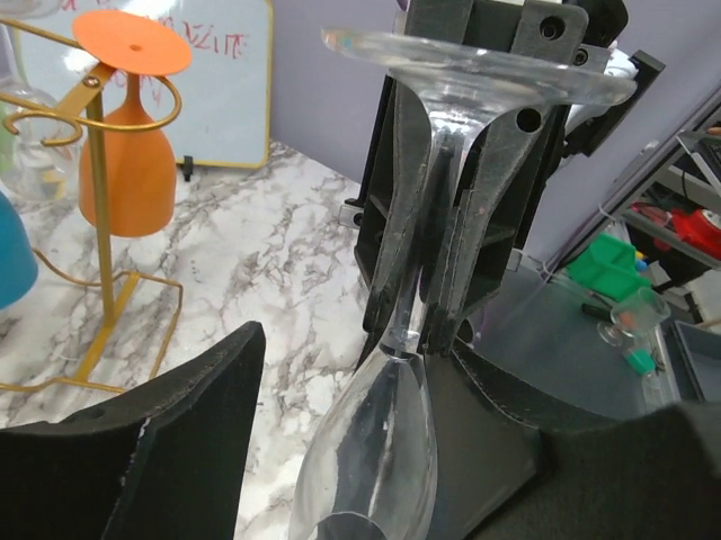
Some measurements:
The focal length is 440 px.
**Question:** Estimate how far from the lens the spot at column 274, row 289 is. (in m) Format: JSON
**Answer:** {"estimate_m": 0.651}

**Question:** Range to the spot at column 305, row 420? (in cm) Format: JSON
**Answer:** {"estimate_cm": 54.1}

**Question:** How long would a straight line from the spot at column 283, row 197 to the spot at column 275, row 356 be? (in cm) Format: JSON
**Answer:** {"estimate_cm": 32.3}

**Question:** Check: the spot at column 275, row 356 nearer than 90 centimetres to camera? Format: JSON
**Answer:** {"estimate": true}

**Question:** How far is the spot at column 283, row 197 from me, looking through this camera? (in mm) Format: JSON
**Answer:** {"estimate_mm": 790}

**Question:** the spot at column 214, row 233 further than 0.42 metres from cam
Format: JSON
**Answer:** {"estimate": true}

